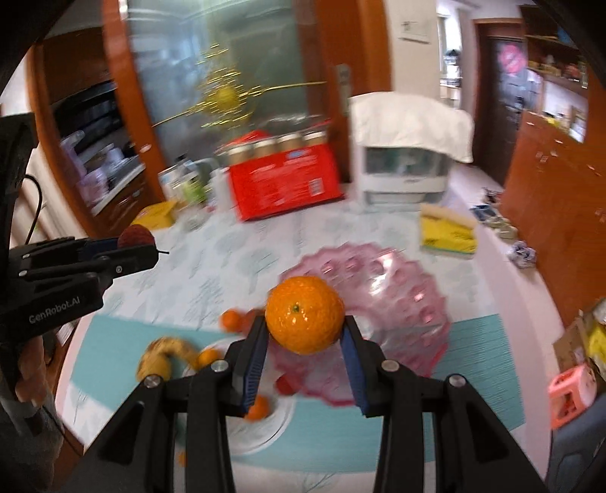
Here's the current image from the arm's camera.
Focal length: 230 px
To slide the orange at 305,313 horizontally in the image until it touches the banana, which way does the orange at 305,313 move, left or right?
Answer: left
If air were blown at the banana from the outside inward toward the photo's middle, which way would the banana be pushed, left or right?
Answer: right
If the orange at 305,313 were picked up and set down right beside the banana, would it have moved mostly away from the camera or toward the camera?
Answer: away from the camera
